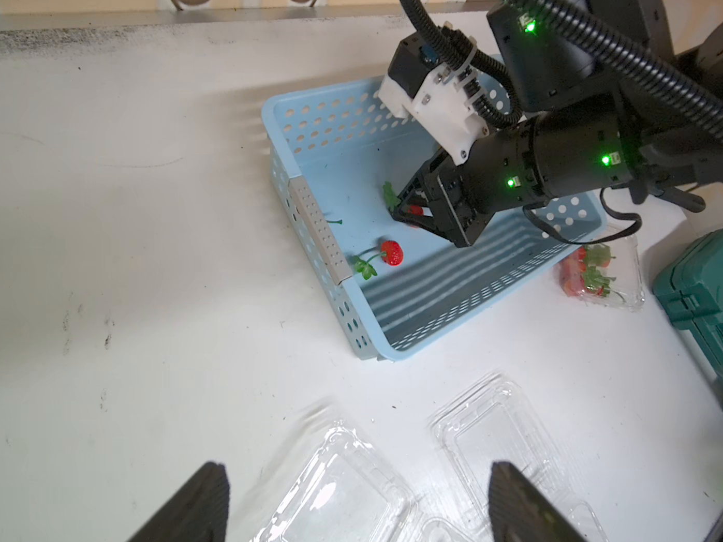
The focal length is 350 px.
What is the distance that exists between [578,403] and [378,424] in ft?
0.773

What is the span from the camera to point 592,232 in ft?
1.184

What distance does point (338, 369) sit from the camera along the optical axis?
30.3 cm

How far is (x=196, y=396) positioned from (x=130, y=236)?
13.5 cm

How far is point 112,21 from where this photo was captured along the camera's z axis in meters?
0.345

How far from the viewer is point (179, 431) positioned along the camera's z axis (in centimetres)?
25.1

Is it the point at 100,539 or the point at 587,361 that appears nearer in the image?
the point at 100,539

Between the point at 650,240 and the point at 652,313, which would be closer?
the point at 652,313

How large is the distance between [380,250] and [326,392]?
0.456 ft

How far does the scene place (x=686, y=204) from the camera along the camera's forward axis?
56.1 cm

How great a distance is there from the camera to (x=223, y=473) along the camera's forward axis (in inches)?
3.61

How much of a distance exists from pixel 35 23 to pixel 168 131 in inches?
5.83

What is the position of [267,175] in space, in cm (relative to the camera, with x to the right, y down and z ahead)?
(-9.2, -8.8, 34.3)

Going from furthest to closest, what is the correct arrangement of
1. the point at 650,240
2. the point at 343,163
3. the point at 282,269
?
the point at 650,240 > the point at 343,163 > the point at 282,269

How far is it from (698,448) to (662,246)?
25.9cm

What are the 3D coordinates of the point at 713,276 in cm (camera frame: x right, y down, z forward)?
(44.5, 0.8, 44.0)

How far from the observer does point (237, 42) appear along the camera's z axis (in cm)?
38.5

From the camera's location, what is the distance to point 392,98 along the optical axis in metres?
0.303

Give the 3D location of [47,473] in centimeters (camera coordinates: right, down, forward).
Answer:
(-20.5, 12.4, 22.0)

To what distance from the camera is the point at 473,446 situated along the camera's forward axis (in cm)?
32.1

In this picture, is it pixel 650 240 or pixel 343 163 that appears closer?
pixel 343 163

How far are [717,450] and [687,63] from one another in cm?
47.2

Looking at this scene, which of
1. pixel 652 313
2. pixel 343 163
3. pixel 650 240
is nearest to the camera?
pixel 343 163
